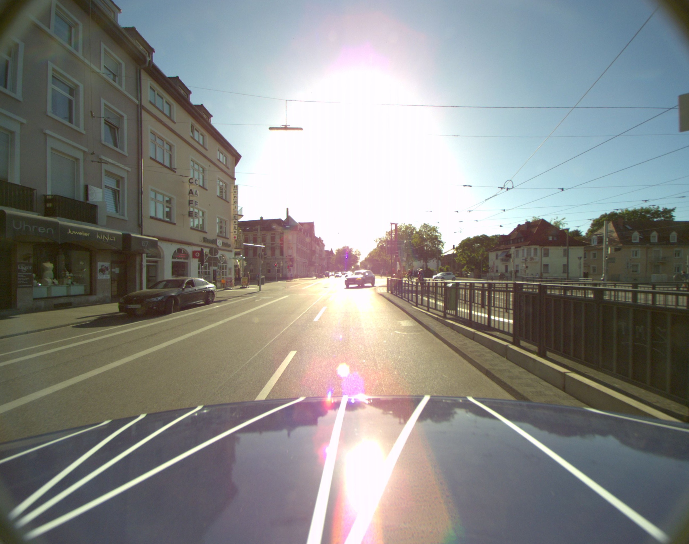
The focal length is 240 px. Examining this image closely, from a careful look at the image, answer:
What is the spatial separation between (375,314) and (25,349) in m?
9.53

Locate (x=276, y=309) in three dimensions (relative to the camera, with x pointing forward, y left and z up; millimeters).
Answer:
(11019, 3149, -1595)

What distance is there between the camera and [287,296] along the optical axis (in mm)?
16695

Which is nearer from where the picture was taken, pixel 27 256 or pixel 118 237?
pixel 27 256

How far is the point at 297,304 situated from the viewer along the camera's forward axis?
12.7m

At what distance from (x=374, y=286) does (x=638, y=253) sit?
206 feet

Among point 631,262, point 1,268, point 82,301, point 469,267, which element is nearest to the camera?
point 1,268

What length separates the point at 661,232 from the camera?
52.0 metres

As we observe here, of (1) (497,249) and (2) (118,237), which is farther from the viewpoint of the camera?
(1) (497,249)

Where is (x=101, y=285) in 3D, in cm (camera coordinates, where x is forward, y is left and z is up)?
(1244, 1257, -57)

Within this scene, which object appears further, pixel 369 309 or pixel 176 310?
pixel 176 310

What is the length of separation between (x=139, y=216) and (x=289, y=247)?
4166cm

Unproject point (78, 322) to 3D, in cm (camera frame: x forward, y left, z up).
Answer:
(879, 972, -173)

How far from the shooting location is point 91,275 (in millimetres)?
12089

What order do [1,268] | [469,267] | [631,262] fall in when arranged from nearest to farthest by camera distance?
[1,268], [631,262], [469,267]

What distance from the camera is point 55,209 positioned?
1007cm

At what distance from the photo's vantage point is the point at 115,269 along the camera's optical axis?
14515 millimetres

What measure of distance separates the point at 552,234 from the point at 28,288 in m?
70.1

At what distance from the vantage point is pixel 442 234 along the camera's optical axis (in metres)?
78.8

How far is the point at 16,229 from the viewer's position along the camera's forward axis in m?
8.13

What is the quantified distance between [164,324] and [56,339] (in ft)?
8.02

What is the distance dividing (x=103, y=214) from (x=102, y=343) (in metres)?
8.86

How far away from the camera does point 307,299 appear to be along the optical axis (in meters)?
15.0
